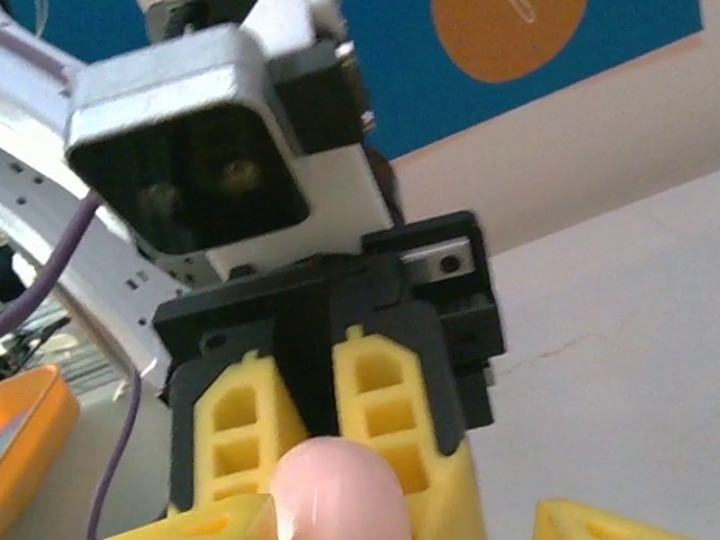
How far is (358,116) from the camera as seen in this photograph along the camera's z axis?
13.7cm

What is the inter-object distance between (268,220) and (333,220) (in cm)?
3.1

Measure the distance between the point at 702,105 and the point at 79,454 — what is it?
0.813 meters

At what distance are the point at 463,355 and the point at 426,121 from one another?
54.6cm

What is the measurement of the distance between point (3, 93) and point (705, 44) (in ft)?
2.182

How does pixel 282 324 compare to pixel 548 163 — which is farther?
pixel 548 163

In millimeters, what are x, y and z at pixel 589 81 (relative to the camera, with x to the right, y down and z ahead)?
(254, -209, 670)

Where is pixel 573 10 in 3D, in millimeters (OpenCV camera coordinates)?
(223, -271, 636)

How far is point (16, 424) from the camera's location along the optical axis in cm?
75.7

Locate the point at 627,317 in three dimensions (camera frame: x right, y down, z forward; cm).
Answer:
(22.9, 4.1, 50.3)

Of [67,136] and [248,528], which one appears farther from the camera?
[67,136]

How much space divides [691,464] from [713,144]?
19.09 inches

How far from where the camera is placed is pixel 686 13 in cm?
63.8

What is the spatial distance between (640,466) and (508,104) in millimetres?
435

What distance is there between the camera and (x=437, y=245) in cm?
17.0

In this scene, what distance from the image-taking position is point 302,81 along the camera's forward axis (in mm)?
129

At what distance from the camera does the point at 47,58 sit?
0.335 meters

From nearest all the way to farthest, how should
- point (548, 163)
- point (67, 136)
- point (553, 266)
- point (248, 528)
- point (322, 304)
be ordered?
point (248, 528), point (67, 136), point (322, 304), point (553, 266), point (548, 163)

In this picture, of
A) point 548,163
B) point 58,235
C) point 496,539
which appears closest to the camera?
point 496,539

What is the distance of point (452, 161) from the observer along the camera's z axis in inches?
27.96

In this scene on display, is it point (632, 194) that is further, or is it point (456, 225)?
point (632, 194)

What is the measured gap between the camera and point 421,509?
116 mm

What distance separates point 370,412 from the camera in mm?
133
